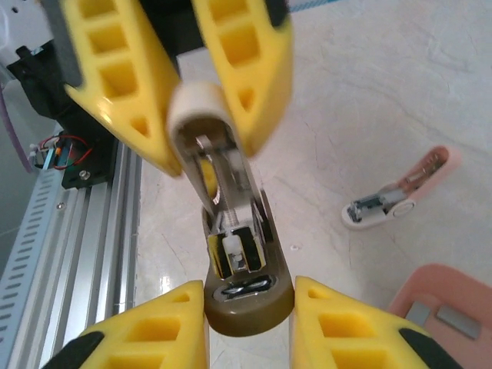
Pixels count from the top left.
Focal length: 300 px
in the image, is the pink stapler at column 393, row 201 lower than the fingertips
no
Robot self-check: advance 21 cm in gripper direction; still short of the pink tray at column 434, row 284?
no
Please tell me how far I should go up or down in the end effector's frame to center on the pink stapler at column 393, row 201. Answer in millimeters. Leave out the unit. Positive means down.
66
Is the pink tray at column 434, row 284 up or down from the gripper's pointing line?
down
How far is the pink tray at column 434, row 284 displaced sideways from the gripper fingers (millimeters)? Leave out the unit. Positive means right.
148
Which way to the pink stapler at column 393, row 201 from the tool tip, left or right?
right
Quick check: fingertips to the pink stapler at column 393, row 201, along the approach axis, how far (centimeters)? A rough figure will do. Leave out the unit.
18
